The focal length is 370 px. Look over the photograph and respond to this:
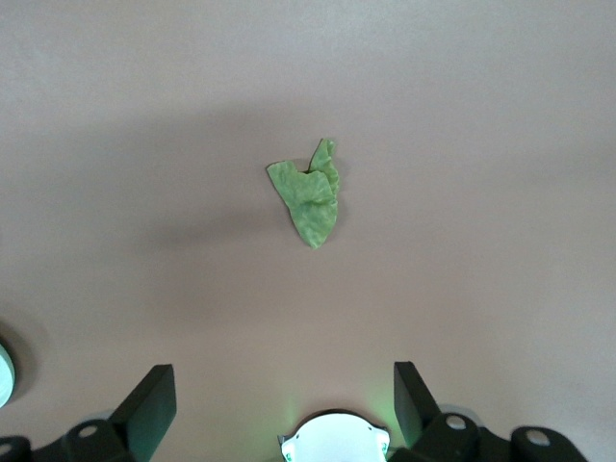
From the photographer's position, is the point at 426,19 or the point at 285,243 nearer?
the point at 426,19

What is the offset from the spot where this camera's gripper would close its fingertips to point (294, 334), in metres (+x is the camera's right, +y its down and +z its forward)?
(-0.013, 0.091, 0.387)

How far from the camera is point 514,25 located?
387 millimetres

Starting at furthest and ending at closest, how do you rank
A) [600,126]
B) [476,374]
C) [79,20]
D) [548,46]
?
[476,374] > [600,126] > [548,46] > [79,20]

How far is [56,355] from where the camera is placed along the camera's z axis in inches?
21.72

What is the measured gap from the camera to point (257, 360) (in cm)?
56.9

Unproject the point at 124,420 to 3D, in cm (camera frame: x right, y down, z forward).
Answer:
(-5.7, 5.7, 11.3)

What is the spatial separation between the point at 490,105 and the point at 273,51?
0.820ft

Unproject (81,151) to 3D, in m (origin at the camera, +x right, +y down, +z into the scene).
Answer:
(-0.265, -0.094, 0.427)

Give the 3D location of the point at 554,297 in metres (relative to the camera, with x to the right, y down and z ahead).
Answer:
(0.358, 0.096, 0.540)

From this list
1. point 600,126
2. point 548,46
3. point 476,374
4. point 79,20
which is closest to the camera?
point 79,20

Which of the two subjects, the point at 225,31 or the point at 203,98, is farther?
the point at 203,98

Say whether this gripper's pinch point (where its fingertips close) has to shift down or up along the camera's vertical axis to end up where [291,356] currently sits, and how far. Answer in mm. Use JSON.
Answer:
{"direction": "down", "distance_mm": 130}

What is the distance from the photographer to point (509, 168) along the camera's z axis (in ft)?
1.489

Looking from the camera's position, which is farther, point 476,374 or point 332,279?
point 476,374

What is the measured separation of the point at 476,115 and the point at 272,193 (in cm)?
25.5

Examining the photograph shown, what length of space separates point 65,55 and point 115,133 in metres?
0.087

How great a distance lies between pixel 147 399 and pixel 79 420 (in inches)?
25.17

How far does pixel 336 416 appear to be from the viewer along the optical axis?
0.616 metres

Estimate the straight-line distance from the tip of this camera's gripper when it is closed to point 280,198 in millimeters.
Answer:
314

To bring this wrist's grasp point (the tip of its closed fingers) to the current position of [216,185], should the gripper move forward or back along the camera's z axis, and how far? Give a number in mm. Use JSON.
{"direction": "forward", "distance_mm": 286}

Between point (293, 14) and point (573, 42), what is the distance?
30.1cm

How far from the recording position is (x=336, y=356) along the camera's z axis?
1.877 ft

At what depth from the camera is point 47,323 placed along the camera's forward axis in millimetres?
527

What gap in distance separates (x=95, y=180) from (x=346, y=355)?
0.422 meters

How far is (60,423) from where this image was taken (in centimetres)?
61.2

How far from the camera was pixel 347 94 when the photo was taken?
412 millimetres
